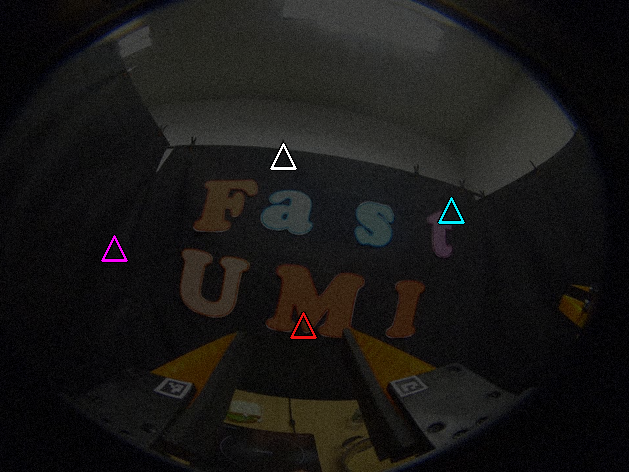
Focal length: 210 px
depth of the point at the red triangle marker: 70.3 centimetres
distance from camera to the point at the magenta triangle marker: 60.1 centimetres
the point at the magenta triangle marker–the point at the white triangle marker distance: 97.8 centimetres
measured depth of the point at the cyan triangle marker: 93.9 centimetres
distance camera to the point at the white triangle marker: 97.9 centimetres
